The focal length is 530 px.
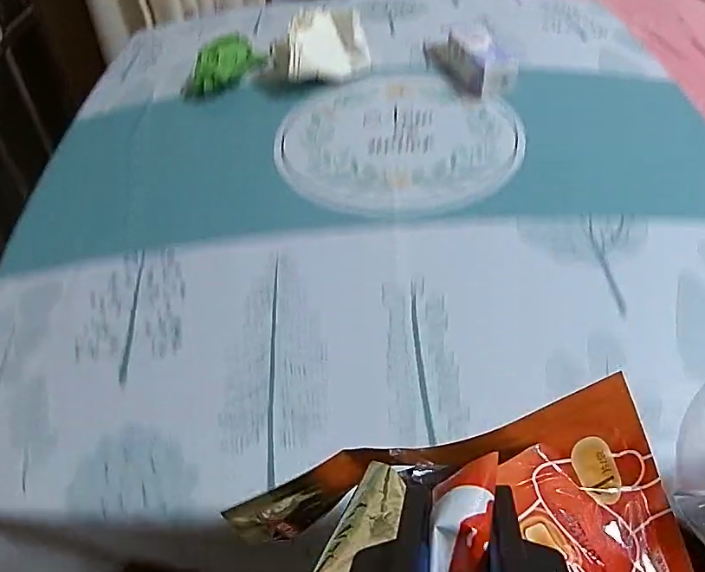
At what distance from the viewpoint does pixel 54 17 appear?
0.746 metres

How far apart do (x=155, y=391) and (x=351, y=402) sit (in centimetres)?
11.9

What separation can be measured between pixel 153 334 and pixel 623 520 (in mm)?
290

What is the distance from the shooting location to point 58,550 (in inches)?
12.03

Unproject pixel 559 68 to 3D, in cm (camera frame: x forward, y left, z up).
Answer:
(49.2, -20.1, 23.3)

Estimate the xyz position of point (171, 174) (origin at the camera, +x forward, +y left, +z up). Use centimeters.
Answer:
(42.9, 15.4, 9.7)

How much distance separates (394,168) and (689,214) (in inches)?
9.09

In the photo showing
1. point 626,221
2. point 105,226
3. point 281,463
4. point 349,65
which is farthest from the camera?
point 349,65

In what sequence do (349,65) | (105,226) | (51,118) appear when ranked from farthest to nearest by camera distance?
(51,118) > (349,65) > (105,226)

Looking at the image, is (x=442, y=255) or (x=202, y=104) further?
(x=202, y=104)

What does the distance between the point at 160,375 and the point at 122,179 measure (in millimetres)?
216

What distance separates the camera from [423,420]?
26.9 cm

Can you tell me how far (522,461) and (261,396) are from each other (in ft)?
0.609

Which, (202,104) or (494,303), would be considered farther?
(202,104)

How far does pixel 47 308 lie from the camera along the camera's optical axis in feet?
1.158

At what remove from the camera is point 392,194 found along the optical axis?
1.248ft

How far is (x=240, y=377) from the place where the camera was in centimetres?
29.7

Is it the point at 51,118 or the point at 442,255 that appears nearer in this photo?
the point at 442,255

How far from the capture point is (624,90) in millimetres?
466

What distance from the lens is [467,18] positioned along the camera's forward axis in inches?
22.84

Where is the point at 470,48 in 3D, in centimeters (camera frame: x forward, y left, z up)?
(45.3, -10.0, 22.5)

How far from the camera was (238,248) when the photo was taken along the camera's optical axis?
362 millimetres

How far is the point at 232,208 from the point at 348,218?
3.54 inches
